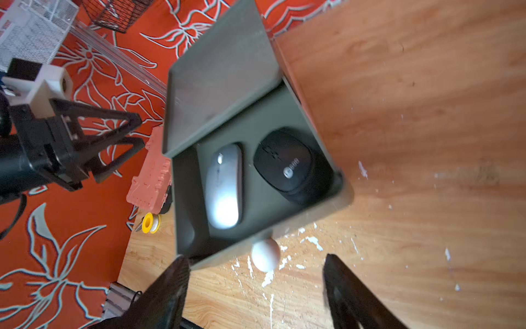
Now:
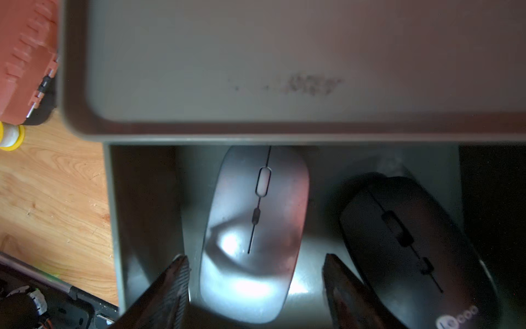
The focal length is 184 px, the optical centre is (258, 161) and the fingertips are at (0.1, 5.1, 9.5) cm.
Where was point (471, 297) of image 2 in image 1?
[294, 160]
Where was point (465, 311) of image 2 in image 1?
[292, 162]
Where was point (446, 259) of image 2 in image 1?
[286, 148]
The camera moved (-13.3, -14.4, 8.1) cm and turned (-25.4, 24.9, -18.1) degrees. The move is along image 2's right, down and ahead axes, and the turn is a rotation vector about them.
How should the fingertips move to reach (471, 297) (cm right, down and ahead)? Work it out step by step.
Match in image 1: (294, 160)
Lens distortion: small
Corrected for the turn = (294, 160) rotated by (25.4, -24.9, 18.1) degrees = (225, 71)
Disparity in x = 225 − 471 = -246 px
Pixels from centre = 225 − 258 = -33 px
Depth = (focal length × move right − pixels from centre × move ahead) ÷ disparity = (184 × (-13.3) − (-33) × 8.1) ÷ (-246) = (-2447.2 − (-267.3)) ÷ (-246) = -2179.9 ÷ (-246) = 8.9 cm
Right of the camera ≈ 10.3 cm
Down from the camera ≈ 6.1 cm
From the fingertips = (right, down, depth) − fingertips = (10.3, 6.1, 8.9) − (0.1, 5.1, 9.5) = (10.2, 1.0, -0.6) cm
Would closing now pinch that exact spot? no
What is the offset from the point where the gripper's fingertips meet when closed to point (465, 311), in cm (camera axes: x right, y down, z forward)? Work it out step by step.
Match in image 1: (292, 162)
Lens distortion: small
Corrected for the turn = (292, 162) rotated by (25.4, -24.9, 18.1) degrees = (222, 73)
Disparity in x = 222 − 465 = -243 px
Pixels from centre = 222 − 258 = -36 px
Depth = (focal length × move right − pixels from centre × move ahead) ÷ disparity = (184 × (-13.3) − (-36) × 8.1) ÷ (-243) = (-2447.2 − (-291.6)) ÷ (-243) = -2155.6 ÷ (-243) = 8.9 cm
Right of the camera ≈ 10.0 cm
Down from the camera ≈ 6.8 cm
From the fingertips = (right, down, depth) − fingertips = (10.0, 6.8, 8.9) − (0.1, 5.1, 9.5) = (9.9, 1.7, -0.6) cm
Would closing now pinch that exact spot? no
